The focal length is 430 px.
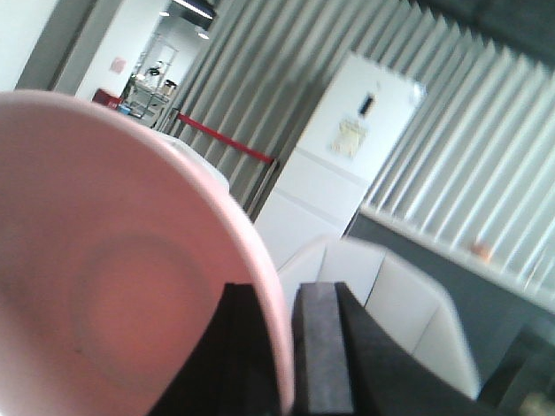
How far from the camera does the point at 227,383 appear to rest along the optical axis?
82 mm

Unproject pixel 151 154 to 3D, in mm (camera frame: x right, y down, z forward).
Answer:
(-35, -15, 120)

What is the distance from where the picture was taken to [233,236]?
0.299 ft

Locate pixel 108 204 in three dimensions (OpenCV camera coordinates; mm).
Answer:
(-55, -1, 144)

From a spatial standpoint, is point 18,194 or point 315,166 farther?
point 315,166

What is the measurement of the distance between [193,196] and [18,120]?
0.049 m

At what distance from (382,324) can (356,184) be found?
203.2cm

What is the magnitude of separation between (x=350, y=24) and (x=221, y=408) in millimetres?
3943

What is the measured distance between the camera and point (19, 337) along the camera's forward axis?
0.151 meters

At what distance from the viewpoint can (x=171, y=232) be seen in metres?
0.146

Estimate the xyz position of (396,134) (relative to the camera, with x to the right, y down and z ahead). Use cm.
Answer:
(79.5, -49.2, 289.6)

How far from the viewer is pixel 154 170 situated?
0.129 m

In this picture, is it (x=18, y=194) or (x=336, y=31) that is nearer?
(x=18, y=194)

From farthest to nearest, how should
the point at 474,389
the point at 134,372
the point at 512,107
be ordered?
1. the point at 512,107
2. the point at 474,389
3. the point at 134,372

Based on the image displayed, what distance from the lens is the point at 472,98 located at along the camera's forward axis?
3.535 metres

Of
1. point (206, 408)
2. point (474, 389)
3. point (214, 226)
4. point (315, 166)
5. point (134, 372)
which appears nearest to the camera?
point (206, 408)

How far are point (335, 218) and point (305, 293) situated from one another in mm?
2915

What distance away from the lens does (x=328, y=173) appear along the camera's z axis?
2990 mm

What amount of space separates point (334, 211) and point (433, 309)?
6.617ft

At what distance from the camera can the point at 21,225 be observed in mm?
145

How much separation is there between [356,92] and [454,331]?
2.243 metres

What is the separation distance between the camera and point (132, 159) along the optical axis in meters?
0.127

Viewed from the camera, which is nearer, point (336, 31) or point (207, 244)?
point (207, 244)
